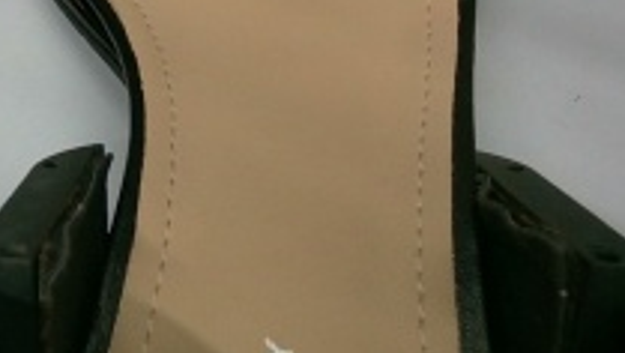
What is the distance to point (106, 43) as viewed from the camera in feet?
0.312

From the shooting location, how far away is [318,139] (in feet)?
0.276

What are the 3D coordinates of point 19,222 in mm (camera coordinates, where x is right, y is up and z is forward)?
(-32, -5, 68)

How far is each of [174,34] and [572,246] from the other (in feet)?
0.183

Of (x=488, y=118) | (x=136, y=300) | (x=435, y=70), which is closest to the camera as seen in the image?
(x=136, y=300)

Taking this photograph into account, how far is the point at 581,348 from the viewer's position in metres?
0.072

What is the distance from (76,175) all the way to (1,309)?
0.022m

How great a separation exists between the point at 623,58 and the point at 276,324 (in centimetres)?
9.7

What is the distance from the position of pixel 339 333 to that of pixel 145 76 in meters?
0.041

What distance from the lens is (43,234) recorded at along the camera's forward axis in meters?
0.066

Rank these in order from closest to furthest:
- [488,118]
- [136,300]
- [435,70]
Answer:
[136,300] < [435,70] < [488,118]

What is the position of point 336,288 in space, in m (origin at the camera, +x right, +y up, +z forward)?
(0.002, -0.013, 0.075)

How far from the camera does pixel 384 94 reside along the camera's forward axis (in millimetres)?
89

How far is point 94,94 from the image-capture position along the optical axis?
4.78 inches

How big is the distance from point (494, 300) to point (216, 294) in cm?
3.5

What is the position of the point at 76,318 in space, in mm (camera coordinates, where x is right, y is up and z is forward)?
(-27, -16, 72)

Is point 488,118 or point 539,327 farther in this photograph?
point 488,118

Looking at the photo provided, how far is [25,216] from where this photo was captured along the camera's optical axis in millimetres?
70

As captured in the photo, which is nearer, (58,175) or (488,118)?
(58,175)

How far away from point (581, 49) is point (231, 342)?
97 mm

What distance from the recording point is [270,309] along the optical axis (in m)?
0.073

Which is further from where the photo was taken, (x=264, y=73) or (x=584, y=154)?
(x=584, y=154)

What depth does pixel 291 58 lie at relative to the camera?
0.090 meters
